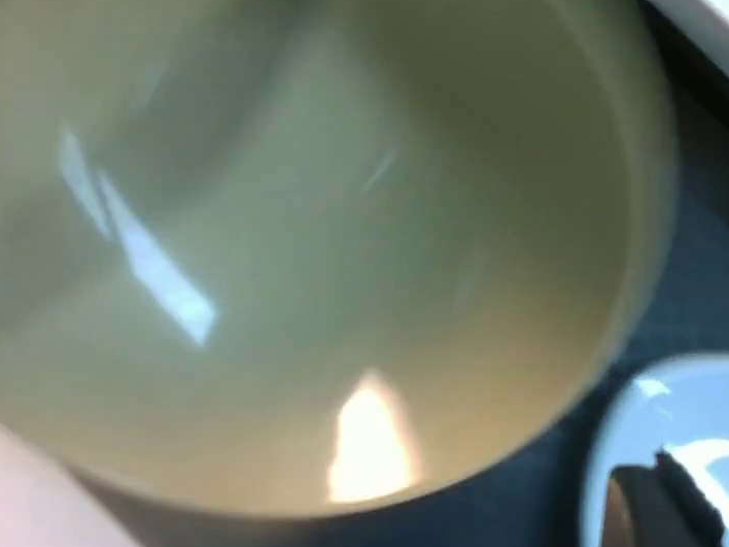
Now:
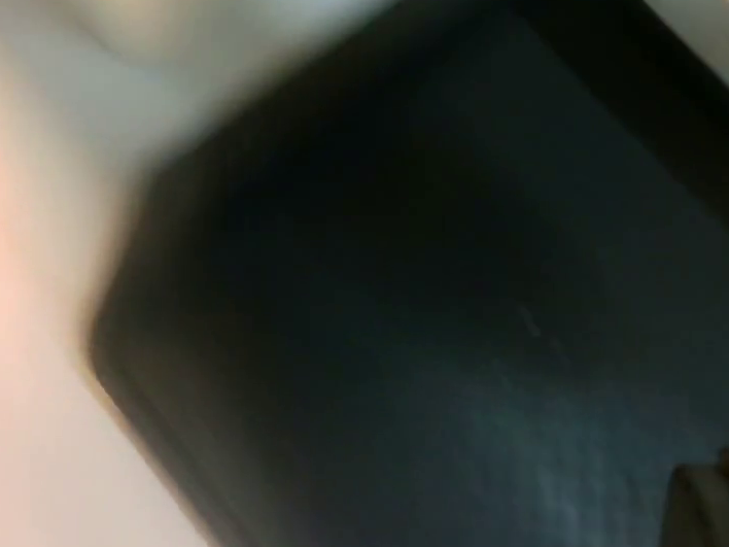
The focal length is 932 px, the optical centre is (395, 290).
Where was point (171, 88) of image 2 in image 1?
out of view
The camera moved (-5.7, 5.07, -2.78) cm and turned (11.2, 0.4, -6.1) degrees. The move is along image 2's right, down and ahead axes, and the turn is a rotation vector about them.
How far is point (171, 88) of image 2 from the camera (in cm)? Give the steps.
Same point in image 1: out of view, so can't triangulate
Depth ≈ 43.4 cm
